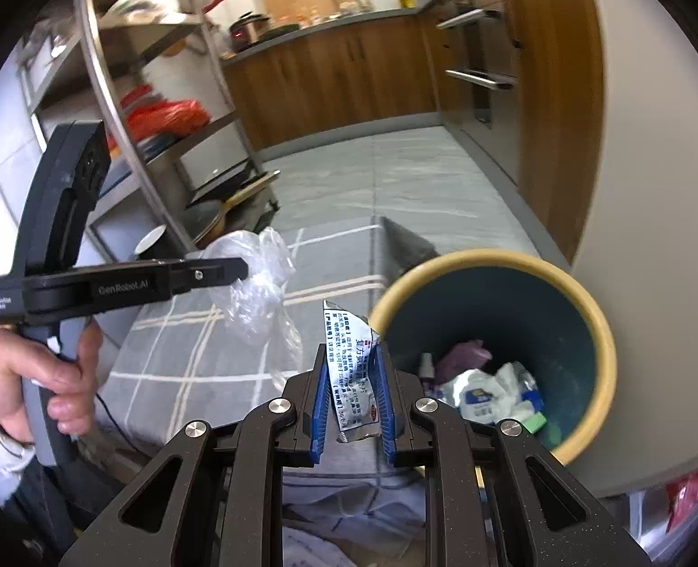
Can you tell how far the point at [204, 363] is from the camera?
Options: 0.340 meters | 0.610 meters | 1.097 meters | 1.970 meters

0.340 meters

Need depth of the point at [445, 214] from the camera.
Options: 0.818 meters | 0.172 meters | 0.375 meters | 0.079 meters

0.818 meters

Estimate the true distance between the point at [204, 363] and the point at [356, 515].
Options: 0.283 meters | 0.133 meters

0.283 meters

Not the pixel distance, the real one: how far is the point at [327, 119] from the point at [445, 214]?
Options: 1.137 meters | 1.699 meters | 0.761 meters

1.137 meters

